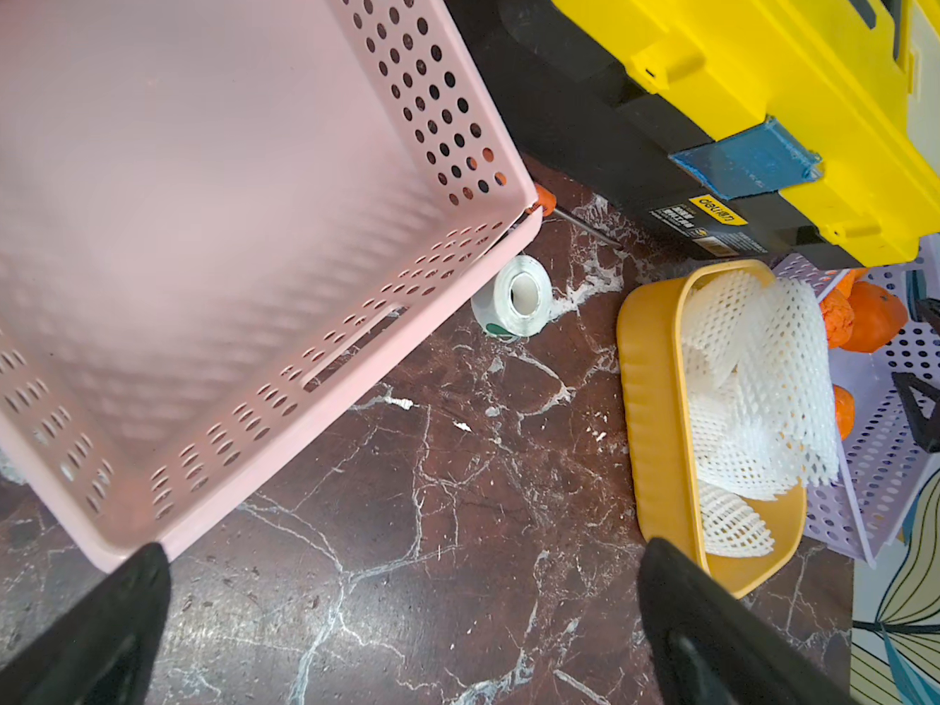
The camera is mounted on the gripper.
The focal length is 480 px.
I want to touch the pink basket seen at (143, 191). How should I move, in my own frame? Roughly is fine.
Answer: left by 136 millimetres; up by 20 millimetres; forward by 182 millimetres
Give me the range from the camera to the short white tape roll seen at (510, 305). Roughly is fine.
Answer: 329 millimetres
If you want to line up with the yellow tray seen at (652, 311), is it a left or a right move?
Answer: right
